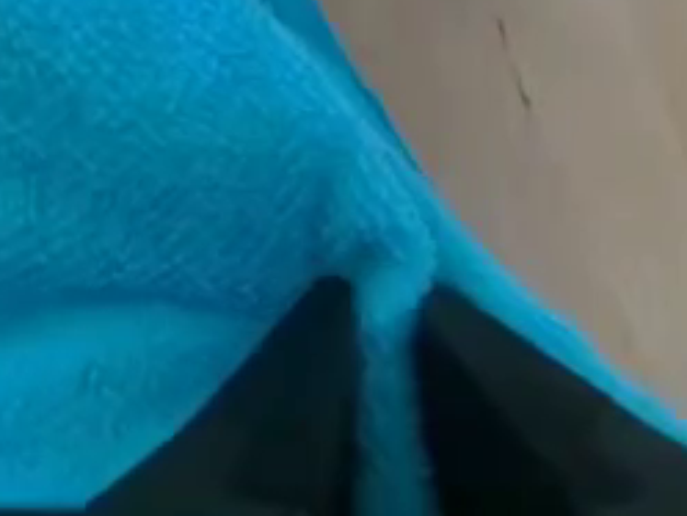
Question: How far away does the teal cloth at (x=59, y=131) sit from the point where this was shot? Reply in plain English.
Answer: The teal cloth at (x=59, y=131) is at a depth of 10.8 cm.

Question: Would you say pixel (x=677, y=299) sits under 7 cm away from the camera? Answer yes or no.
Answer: No

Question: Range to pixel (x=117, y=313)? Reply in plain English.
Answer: From where the picture was taken, pixel (x=117, y=313) is about 11.2 cm away.

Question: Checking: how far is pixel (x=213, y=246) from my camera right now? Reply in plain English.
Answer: Relative to the camera, pixel (x=213, y=246) sits at a depth of 11.1 cm.

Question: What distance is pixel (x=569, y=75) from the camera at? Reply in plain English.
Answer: The camera is separated from pixel (x=569, y=75) by 15.8 cm.

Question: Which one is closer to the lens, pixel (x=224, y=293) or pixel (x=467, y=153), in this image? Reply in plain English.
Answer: Of pixel (x=467, y=153) and pixel (x=224, y=293), the one nearer the lens is pixel (x=224, y=293).

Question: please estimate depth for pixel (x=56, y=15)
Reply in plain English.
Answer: The picture puts pixel (x=56, y=15) at a depth of 10.6 cm.

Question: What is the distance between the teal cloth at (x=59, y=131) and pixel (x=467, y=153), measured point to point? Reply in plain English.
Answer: Going straight from the teal cloth at (x=59, y=131) to pixel (x=467, y=153) covers 6.8 cm.

